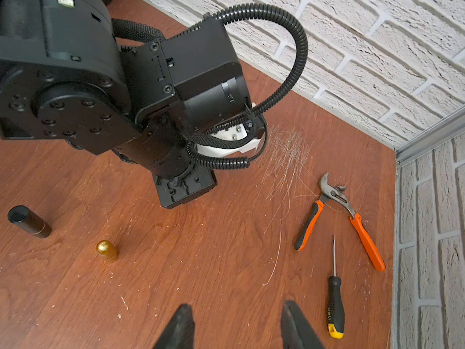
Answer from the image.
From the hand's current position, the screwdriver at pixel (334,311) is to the right.
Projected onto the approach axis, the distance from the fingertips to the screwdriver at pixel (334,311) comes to 21.2 cm.
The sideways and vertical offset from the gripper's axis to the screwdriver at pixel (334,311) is 15.2 cm to the right and 28.0 cm down.
